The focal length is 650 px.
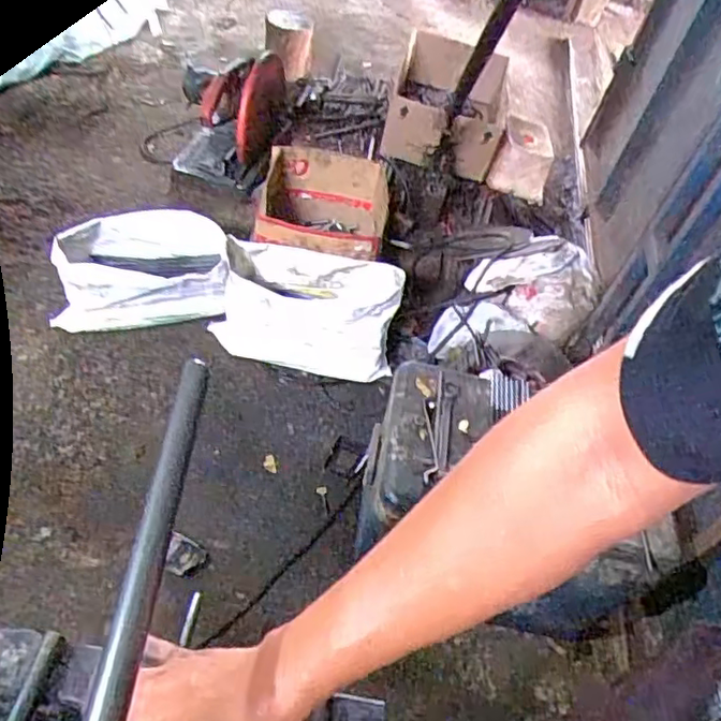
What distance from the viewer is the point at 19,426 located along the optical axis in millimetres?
1415

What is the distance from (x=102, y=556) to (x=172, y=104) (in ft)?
5.489

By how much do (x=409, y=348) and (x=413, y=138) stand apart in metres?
0.841

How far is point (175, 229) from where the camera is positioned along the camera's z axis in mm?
1615

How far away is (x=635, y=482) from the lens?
11.95 inches

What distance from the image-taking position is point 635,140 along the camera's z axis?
1.922 metres

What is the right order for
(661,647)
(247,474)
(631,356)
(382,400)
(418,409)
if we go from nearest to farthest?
(631,356), (661,647), (418,409), (247,474), (382,400)

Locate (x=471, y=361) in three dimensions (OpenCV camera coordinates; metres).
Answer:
(0.247, 0.001, 1.450)

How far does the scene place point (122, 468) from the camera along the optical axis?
1.378 m

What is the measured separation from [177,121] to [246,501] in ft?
5.029

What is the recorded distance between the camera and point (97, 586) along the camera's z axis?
121.1 cm

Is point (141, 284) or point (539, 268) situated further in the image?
point (539, 268)

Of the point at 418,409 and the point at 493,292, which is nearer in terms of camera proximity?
the point at 418,409

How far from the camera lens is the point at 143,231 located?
1.612m

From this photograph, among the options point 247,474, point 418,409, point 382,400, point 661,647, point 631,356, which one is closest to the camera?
point 631,356

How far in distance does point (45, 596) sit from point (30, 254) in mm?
1001

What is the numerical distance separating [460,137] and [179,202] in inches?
35.77

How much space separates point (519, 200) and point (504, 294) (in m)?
0.717

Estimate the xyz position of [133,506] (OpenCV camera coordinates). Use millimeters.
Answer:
(-455, 294, 1307)

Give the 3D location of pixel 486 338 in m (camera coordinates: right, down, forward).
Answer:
(0.284, -0.049, 1.465)

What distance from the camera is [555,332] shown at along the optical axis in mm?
1668

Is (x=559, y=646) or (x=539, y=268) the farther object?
(x=539, y=268)

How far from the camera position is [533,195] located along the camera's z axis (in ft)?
7.425
